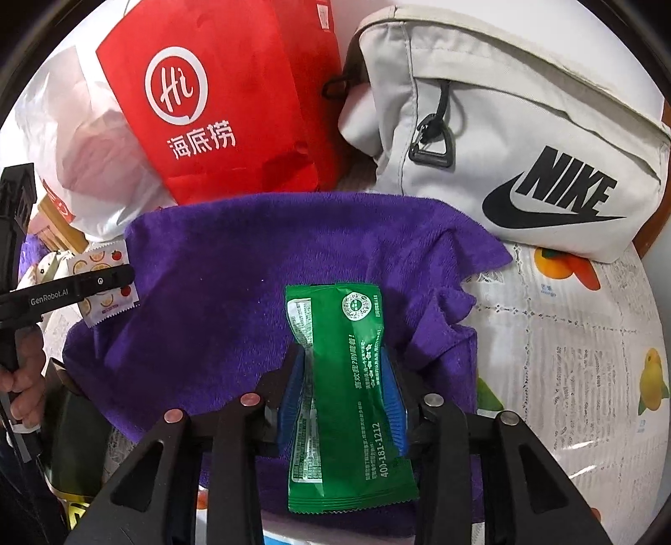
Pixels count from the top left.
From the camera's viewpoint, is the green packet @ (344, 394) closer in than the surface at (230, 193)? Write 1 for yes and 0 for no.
1
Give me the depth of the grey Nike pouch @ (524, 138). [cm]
I'd say 11.5 cm.
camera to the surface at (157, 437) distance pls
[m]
That's 0.050 m.
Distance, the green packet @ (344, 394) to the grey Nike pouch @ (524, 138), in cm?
Estimated: 18.4 cm.
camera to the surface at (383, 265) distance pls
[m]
I'd say 0.178 m.
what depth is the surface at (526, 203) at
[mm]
The surface at (526, 203) sits about 144 mm away.
